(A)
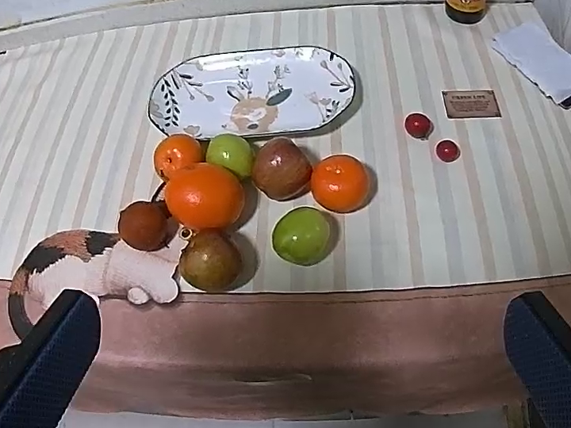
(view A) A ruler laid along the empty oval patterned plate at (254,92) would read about 0.283 m.
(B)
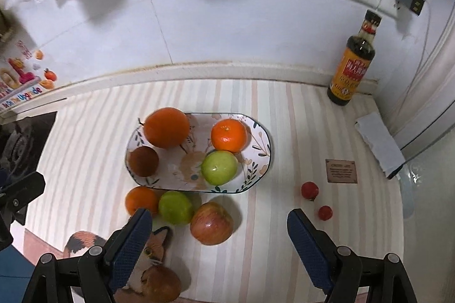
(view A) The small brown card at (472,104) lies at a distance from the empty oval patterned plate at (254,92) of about 0.290 m.
